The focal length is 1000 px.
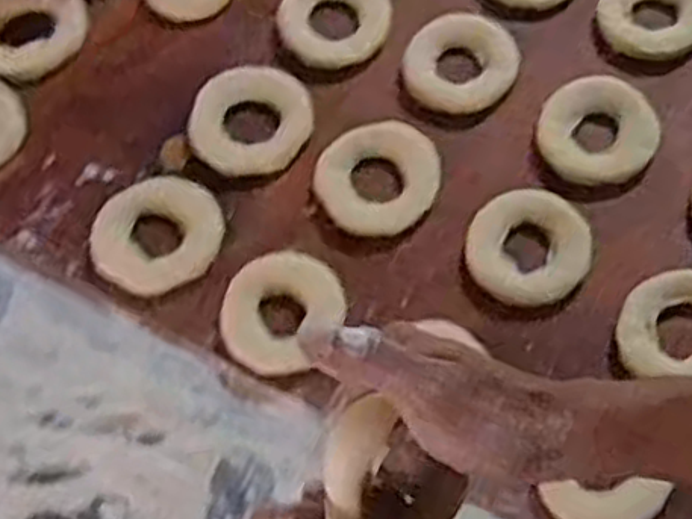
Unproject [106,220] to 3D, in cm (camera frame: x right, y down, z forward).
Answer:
(-14.6, -2.4, 62.9)

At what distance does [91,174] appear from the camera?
669 millimetres

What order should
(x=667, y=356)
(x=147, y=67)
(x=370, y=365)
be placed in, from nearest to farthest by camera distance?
(x=370, y=365), (x=667, y=356), (x=147, y=67)

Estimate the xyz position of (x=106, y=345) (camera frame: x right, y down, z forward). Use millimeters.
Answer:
(-142, 52, 611)

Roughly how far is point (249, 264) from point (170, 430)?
0.355 ft

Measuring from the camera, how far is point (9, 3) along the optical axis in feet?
2.383

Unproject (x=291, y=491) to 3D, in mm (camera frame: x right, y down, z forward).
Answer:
(-30, 129, 557)

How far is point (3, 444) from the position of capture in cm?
58.7

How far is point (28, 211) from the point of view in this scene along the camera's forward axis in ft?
2.147

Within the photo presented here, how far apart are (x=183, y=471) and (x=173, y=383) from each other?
5.4 centimetres

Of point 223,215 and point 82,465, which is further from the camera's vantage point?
point 223,215

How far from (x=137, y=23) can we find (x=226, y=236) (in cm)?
18.1

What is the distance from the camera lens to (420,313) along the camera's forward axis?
60.4 cm

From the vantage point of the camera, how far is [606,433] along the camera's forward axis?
411 millimetres

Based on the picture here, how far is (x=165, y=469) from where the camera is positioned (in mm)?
572

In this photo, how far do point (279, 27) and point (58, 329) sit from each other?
0.831ft

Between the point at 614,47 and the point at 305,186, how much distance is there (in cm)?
23.2

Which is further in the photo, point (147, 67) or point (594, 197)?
point (147, 67)

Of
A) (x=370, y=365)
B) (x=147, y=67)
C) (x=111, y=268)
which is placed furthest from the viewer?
(x=147, y=67)

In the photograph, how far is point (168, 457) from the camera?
0.575 metres

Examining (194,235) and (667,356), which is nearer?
(667,356)

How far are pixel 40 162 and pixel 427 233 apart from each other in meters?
0.256

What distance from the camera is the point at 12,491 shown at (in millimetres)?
572
